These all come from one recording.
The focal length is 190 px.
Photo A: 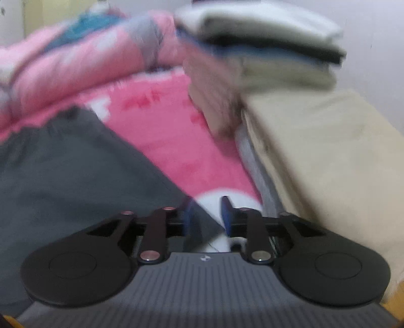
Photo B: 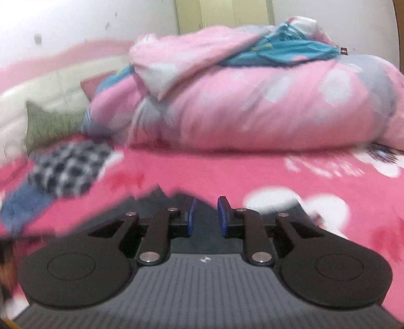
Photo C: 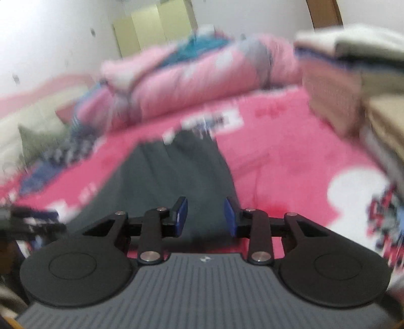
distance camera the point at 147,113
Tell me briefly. I'd say 77.9 cm.
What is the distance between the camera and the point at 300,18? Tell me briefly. Depth: 172.3 cm.
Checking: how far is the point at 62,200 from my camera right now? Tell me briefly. It's 37.0 cm away.
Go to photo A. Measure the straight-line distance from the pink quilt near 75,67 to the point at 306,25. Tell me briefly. Straight line: 69.2 cm.
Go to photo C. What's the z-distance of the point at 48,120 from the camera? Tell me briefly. Looks like 106.8 cm.
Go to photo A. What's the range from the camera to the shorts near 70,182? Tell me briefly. The depth is 21.4 cm.
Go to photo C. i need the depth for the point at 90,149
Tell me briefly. 72.5 cm or so.
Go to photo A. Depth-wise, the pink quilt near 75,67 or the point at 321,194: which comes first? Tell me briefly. The point at 321,194, I think.
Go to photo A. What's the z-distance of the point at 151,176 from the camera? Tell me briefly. The point at 151,176 sits about 21.6 cm away.
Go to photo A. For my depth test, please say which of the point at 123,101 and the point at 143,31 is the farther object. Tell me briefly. The point at 143,31 is deeper.
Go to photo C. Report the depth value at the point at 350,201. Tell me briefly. Estimated at 17.6 cm.
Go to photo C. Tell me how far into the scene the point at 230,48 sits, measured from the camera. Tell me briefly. It's about 72.7 cm away.
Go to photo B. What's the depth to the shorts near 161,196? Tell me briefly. I'd estimate 35.8 cm.
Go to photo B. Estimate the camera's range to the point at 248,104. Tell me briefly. 40.7 cm, roughly.
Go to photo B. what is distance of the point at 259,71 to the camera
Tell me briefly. It's roughly 43.3 cm from the lens.
